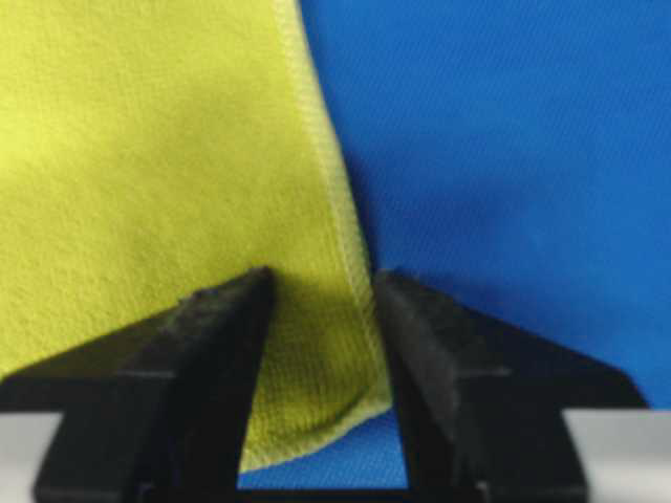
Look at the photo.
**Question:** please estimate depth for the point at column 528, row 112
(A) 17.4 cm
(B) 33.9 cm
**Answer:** A

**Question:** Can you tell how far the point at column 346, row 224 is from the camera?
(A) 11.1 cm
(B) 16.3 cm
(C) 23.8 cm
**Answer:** B

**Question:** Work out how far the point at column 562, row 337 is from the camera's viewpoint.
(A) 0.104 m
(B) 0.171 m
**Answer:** B

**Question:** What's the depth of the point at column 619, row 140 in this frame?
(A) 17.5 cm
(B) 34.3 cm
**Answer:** A

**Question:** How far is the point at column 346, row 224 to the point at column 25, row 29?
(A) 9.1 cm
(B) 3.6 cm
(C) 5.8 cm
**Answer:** A

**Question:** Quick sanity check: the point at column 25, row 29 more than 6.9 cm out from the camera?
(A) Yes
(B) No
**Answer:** A

